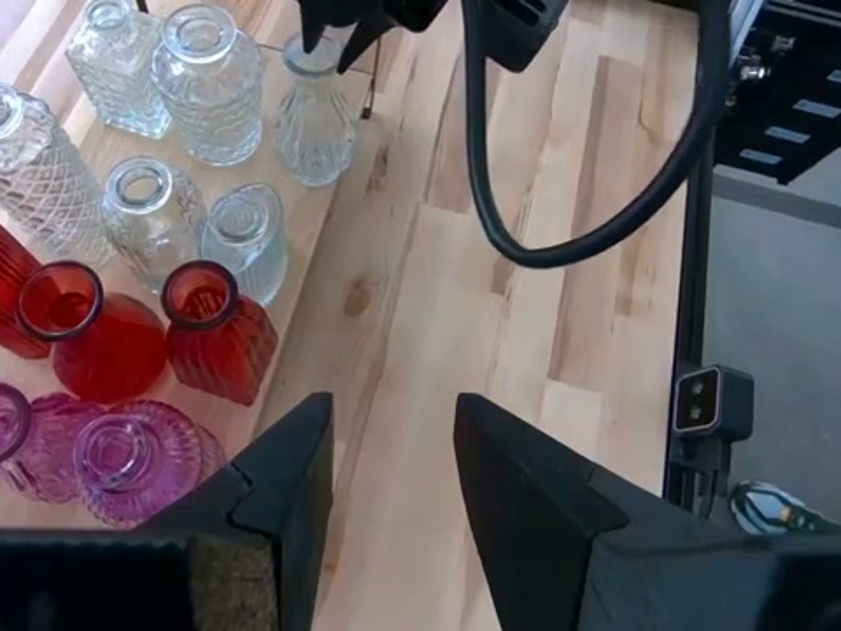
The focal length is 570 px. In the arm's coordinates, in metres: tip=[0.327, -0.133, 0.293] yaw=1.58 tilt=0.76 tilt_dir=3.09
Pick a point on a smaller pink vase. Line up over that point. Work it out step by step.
Smaller pink vase: at (9, 437)
Spot straight below the gripper: (341, 524)
Gap right in the image ≈ -0.152 m
Gap up in the image ≈ 0.025 m
Image right, in the arm's axes = (cos(yaw), sin(yaw)) = (cos(1.58), sin(1.58)) = (-0.009, 1.000)
Image up, in the arm's axes = (-sin(yaw), cos(yaw)) = (-1.000, -0.009)
Move = gap right × image right + gap up × image up = -0.152 × (-0.009, 1.000) + 0.025 × (-1.000, -0.009) = (-0.024, -0.152) m
New position = tip + move = (0.327, -0.133) + (-0.024, -0.152) = (0.303, -0.285) m
Length of the move = √((-0.024)² + (-0.152)²) = 0.154 m
Lined up before the move (within 0.02 m)? 0.154 ≥ 0.02, so no
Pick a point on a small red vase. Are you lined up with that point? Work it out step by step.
Small red vase: at (104, 330)
Spot straight below the gripper: (341, 524)
Gap right in the image ≈ -0.132 m
Gap up in the image ≈ 0.090 m
Image right, in the arm's axes = (cos(yaw), sin(yaw)) = (cos(1.58), sin(1.58)) = (-0.009, 1.000)
Image up, in the arm's axes = (-sin(yaw), cos(yaw)) = (-1.000, -0.009)
Move = gap right × image right + gap up × image up = -0.132 × (-0.009, 1.000) + 0.090 × (-1.000, -0.009) = (-0.089, -0.133) m
New position = tip + move = (0.327, -0.133) + (-0.089, -0.133) = (0.238, -0.266) m
Length of the move = √((-0.089)² + (-0.133)²) = 0.160 m
Lined up (within 0.02 m)? 0.160 ≥ 0.02, so no
